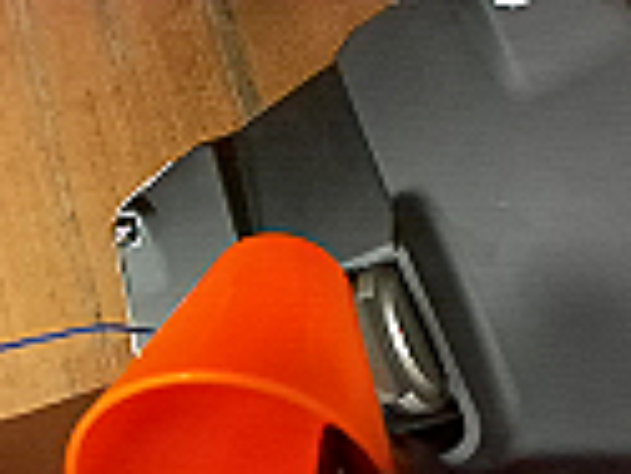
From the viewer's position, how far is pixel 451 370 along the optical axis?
14.35 inches

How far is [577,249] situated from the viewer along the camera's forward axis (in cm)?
35.0

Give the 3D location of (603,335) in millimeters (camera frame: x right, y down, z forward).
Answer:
(205, 70, 336)

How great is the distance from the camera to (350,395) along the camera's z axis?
0.11 m

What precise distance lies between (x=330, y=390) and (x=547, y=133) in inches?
13.68

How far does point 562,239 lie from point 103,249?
1.00m

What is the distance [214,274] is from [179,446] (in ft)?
0.18

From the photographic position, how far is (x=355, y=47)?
1.554ft

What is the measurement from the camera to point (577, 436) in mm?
341

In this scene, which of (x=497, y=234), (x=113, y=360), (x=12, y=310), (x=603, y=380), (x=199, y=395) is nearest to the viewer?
(x=199, y=395)

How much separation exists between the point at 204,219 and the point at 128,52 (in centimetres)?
65.9

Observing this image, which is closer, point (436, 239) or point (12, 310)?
point (436, 239)

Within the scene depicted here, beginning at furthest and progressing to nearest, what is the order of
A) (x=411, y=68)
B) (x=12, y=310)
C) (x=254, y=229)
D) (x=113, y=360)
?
(x=12, y=310), (x=113, y=360), (x=254, y=229), (x=411, y=68)

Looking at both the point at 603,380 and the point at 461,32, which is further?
the point at 461,32

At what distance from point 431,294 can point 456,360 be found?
0.180 ft

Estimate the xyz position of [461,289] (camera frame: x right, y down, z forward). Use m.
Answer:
(0.120, 0.044, 0.383)

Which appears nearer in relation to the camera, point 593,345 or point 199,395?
point 199,395

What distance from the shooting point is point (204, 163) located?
0.59m

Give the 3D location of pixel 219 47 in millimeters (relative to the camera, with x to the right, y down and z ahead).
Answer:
(-191, -376, 896)

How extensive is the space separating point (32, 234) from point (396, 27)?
3.940 feet

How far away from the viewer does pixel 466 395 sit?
36.2 cm

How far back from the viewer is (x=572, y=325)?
346 mm

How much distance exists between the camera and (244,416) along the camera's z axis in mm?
136
